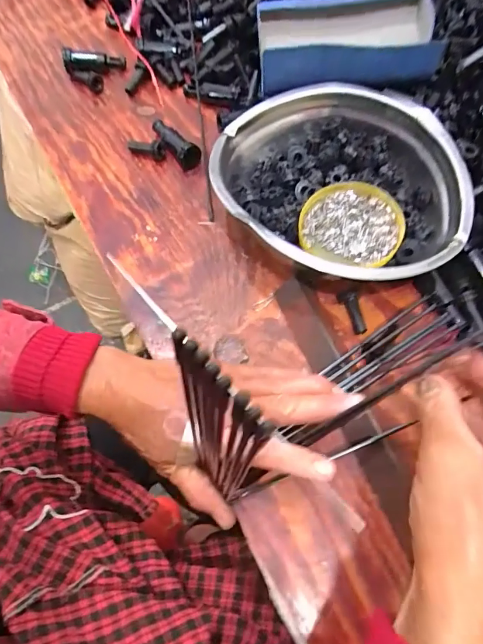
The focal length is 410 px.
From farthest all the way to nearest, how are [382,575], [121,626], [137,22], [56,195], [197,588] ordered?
[56,195]
[137,22]
[197,588]
[121,626]
[382,575]

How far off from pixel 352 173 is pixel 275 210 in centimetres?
7.7

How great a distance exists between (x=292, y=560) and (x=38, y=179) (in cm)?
89.2

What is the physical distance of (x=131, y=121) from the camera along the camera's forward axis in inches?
18.64

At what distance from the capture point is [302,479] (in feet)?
0.948

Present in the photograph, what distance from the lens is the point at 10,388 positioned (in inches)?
11.20

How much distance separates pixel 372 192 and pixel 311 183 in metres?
0.058

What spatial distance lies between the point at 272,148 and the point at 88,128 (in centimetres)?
20.5

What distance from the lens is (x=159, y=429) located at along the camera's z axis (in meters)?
0.278

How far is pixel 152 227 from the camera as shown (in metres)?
0.405

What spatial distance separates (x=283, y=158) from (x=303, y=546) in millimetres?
335

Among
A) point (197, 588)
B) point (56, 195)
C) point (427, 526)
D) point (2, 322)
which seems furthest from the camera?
point (56, 195)

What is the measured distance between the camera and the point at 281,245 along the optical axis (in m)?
0.307

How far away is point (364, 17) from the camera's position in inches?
17.57

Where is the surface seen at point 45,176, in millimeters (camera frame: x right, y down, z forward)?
(-391, -285, 864)

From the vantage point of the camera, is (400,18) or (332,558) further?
(400,18)

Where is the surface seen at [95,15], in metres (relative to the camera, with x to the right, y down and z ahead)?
(-0.184, -0.382, 0.562)

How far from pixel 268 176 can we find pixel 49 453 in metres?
0.376

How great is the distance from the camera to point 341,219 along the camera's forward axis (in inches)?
14.22

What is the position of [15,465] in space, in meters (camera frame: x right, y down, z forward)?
(-0.241, 0.154, 0.434)

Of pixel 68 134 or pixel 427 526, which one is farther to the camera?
pixel 68 134

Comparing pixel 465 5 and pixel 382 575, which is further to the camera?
pixel 465 5

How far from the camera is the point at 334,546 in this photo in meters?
0.270
